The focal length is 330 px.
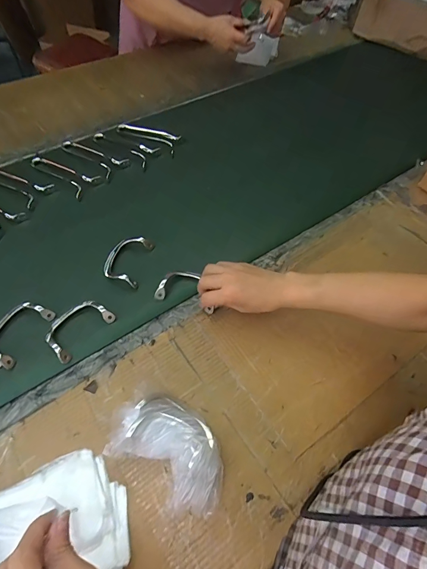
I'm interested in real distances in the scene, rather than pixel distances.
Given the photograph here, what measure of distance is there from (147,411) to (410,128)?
1072mm

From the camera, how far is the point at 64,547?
271 millimetres

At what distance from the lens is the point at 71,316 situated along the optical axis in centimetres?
51.5

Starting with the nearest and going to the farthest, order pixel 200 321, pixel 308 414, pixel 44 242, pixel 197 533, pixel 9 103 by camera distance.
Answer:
pixel 197 533, pixel 308 414, pixel 200 321, pixel 44 242, pixel 9 103

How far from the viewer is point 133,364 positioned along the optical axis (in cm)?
49.7

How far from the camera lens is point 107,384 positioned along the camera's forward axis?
47.8 cm

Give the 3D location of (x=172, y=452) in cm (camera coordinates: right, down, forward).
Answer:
(-4.9, 20.3, 40.2)

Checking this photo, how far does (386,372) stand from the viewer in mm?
507

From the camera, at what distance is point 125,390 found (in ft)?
1.574

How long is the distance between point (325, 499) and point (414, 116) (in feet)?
3.549

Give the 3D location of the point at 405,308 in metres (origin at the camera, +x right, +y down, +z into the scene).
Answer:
(0.242, 0.030, 0.419)

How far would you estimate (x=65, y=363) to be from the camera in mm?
493

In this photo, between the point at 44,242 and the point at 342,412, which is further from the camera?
the point at 44,242

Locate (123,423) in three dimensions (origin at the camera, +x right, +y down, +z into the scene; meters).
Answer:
(-0.113, 0.175, 0.419)

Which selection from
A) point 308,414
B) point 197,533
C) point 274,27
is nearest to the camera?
point 197,533

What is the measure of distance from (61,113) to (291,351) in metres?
0.797

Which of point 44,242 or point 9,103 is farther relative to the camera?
point 9,103

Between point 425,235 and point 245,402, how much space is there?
49.5 cm

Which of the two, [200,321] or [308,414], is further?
[200,321]

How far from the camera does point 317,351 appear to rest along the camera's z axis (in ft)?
1.726

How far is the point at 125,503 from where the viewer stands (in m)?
0.403

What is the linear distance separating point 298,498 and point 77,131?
86.6 centimetres

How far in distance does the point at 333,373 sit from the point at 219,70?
950mm
